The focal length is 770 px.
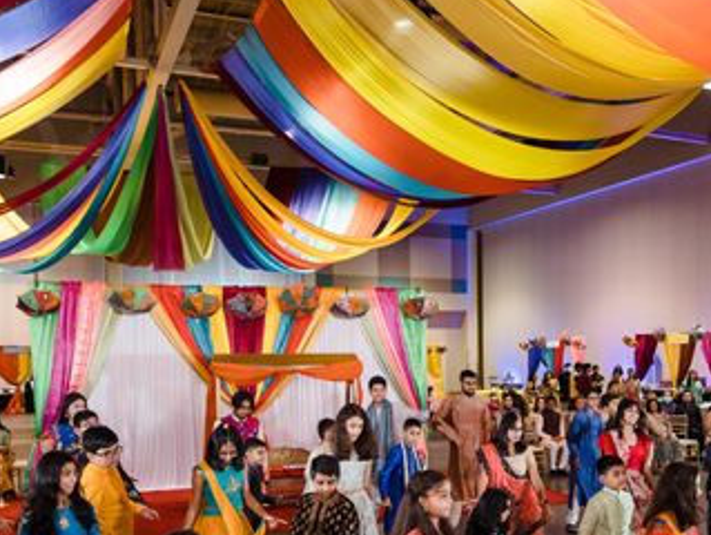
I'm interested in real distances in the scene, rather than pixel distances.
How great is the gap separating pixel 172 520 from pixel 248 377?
5.40 feet

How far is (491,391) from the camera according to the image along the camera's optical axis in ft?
51.0

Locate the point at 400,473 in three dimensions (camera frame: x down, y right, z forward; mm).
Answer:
(1311, 283, 4754)

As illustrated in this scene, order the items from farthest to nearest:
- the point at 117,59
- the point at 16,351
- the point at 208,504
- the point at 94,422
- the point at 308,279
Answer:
the point at 308,279, the point at 16,351, the point at 117,59, the point at 94,422, the point at 208,504

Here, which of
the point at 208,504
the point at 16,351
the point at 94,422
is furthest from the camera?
the point at 16,351

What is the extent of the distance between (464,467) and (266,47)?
3.44m

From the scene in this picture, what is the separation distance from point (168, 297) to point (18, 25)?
14.2 ft

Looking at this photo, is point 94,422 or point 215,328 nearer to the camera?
point 94,422

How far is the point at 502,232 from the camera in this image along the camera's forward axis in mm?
21260

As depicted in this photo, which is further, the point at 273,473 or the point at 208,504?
the point at 273,473

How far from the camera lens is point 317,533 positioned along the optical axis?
132 inches

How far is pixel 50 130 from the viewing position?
52.7 feet

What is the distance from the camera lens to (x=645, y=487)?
5.07m

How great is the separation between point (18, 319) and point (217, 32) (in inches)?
277

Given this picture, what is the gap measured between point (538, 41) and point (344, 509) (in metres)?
2.71

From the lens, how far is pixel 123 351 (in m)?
8.39

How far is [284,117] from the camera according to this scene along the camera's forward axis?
6313mm

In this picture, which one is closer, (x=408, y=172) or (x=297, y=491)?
(x=408, y=172)

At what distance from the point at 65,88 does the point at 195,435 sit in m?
4.14

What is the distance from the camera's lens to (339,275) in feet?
61.2

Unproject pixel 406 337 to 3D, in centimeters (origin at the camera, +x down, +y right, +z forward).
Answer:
(88, 63, 934)

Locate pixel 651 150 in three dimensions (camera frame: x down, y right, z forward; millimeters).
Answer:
(-2329, 6061, 16036)

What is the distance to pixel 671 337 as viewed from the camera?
13.8 m
